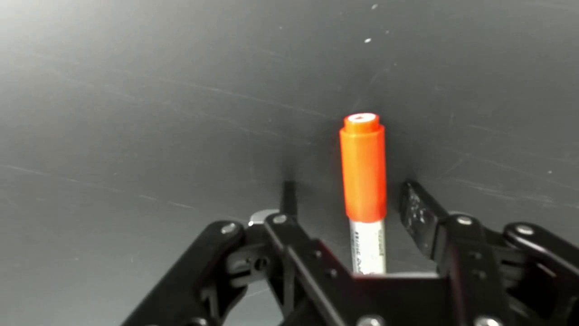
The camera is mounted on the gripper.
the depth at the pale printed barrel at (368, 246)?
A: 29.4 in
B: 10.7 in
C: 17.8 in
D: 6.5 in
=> D
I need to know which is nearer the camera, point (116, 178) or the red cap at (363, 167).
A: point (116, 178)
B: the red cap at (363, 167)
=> B
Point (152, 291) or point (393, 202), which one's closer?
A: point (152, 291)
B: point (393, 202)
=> A
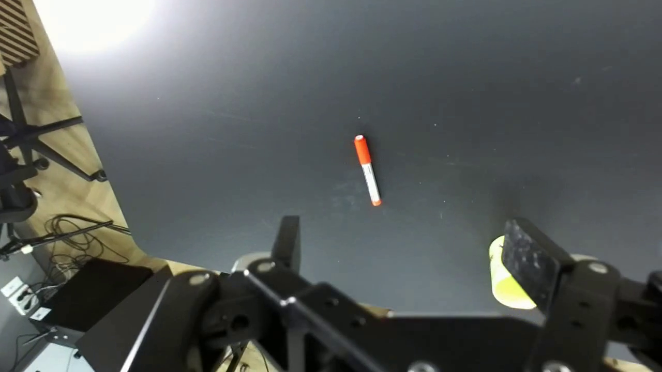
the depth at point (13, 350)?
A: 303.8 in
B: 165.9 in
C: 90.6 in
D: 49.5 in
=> C
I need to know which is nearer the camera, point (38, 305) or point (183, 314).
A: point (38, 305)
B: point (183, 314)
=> B
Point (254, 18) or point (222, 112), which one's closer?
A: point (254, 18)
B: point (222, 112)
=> A
